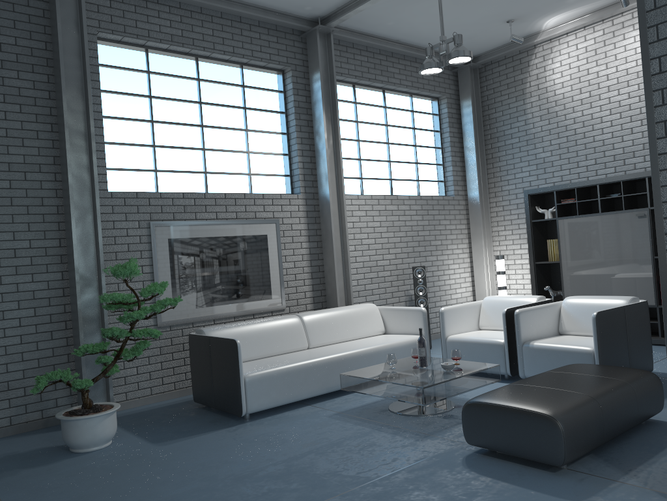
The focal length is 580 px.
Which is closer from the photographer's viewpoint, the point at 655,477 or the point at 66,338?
the point at 655,477

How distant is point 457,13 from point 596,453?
5283mm

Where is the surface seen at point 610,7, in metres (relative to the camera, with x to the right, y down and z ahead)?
(3.32, -2.91, 6.92)

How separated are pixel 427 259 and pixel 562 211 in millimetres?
1857

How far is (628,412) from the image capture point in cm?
345

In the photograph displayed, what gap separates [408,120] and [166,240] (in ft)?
13.6

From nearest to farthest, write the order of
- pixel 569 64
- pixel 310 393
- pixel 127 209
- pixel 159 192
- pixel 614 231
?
pixel 310 393, pixel 127 209, pixel 159 192, pixel 614 231, pixel 569 64

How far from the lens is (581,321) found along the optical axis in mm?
5197

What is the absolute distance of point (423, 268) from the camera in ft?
23.8

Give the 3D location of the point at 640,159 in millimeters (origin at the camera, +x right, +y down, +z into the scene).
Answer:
(3689, -1092, 6939)

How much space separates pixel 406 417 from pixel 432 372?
0.40m

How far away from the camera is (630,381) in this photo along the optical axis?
3.60 metres

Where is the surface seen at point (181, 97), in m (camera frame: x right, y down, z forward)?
(-1.59, -1.60, 6.05)

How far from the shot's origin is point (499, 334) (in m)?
5.58

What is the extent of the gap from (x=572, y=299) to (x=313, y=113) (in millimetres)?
3490

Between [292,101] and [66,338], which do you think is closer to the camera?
[66,338]

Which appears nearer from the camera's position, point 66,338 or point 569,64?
point 66,338

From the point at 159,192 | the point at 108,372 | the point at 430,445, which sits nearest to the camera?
the point at 430,445

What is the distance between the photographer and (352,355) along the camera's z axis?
525cm

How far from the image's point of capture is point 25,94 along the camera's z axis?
4.93 metres

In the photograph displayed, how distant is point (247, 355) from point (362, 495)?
2.42 meters

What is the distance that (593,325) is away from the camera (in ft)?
14.8

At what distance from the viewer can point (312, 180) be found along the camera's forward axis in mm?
6844
